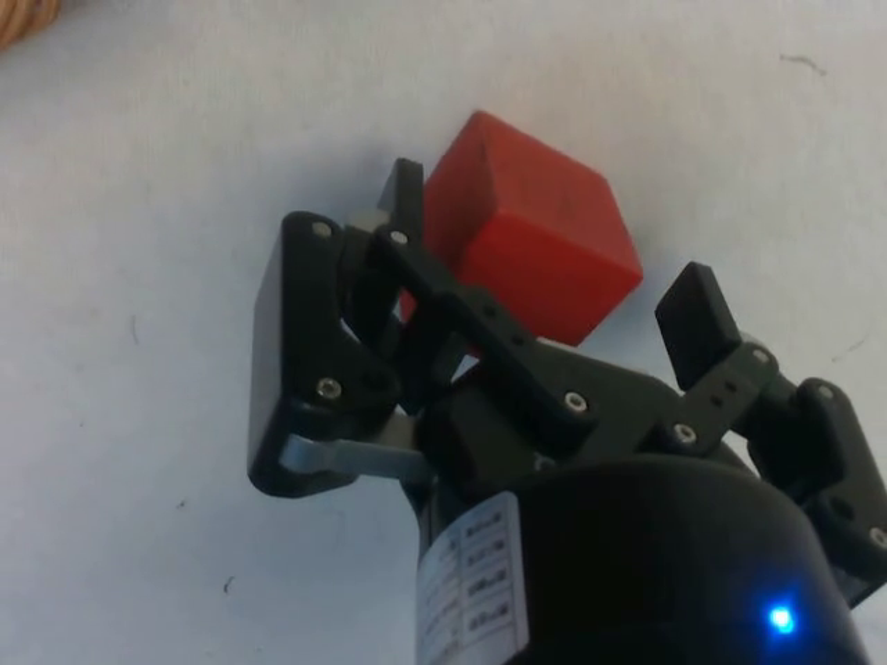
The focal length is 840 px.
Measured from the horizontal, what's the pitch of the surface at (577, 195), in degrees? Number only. 90
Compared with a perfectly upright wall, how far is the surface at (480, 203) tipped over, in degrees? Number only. 1
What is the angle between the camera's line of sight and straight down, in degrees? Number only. 44
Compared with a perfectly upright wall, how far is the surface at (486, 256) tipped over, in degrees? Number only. 89
